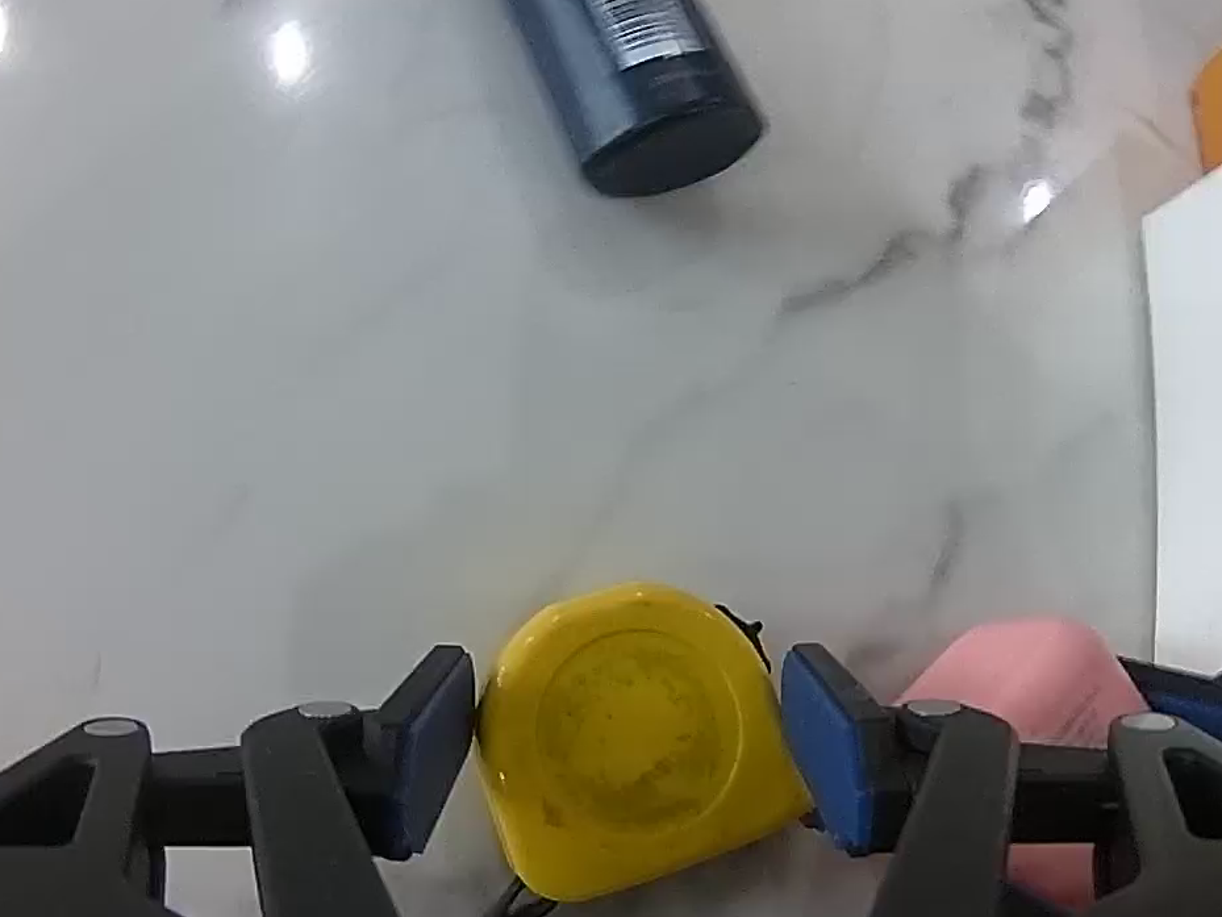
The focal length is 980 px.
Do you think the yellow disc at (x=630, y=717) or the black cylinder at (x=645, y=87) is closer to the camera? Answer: yellow disc
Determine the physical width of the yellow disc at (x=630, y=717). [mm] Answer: 44
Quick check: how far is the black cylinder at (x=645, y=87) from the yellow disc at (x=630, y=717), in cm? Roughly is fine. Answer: 12
